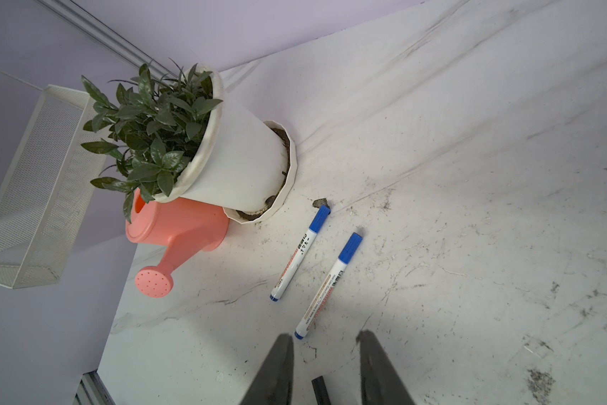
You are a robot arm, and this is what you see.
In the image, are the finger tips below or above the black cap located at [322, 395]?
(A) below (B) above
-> (B)
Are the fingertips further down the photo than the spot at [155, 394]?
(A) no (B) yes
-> (A)
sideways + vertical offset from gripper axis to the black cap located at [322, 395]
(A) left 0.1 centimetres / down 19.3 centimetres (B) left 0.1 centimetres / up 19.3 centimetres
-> (A)
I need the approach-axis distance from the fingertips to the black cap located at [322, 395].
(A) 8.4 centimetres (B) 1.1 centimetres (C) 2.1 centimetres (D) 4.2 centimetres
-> (A)
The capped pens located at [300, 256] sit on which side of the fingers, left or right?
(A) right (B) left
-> (B)
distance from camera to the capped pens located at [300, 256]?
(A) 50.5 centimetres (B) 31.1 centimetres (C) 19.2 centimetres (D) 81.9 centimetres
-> (B)
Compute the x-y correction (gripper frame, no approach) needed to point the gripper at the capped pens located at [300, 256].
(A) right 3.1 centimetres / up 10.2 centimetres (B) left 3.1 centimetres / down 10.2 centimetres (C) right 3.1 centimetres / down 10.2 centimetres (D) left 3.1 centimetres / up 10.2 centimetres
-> (B)
